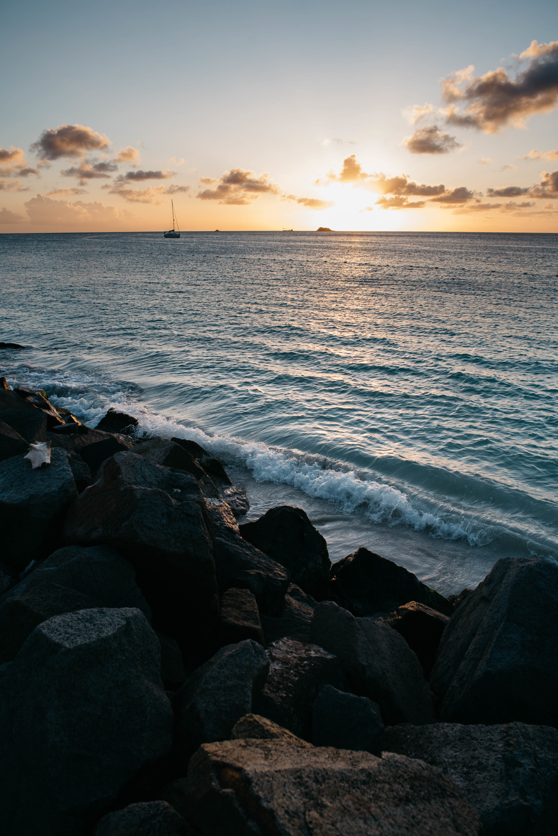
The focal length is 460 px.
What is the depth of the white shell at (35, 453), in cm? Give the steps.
Endpoints: (35, 441), (35, 468)
Actual span ≈ 29.9 cm
Span in pixels = 468 − 441 = 27 px
Distance from the camera = focal length × actual span / span in pixels = 460 × 29.9 / 27 = 509.4 cm
